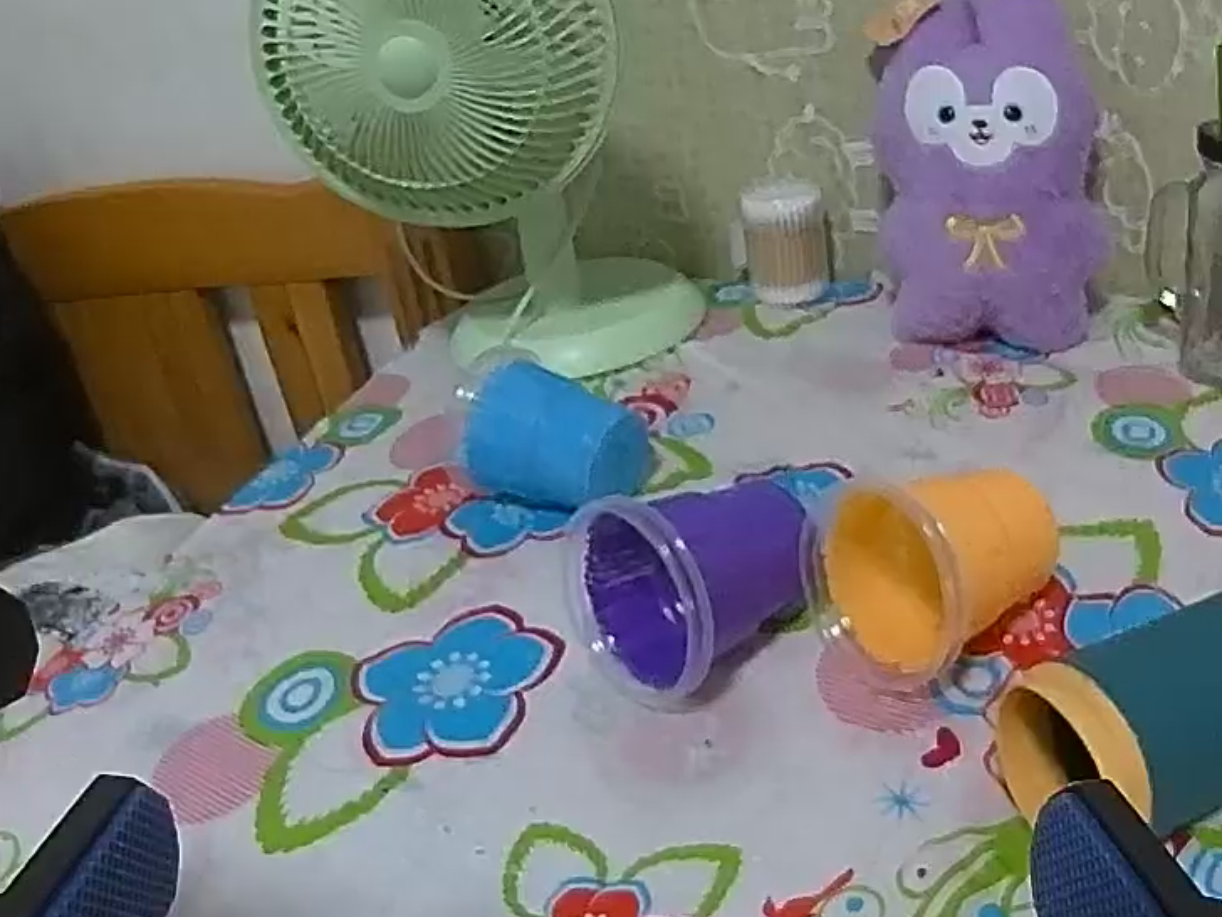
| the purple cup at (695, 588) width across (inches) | 3.7 |
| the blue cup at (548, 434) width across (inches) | 2.4 |
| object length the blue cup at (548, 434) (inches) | 3.6 |
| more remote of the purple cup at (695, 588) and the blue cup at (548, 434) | blue cup |
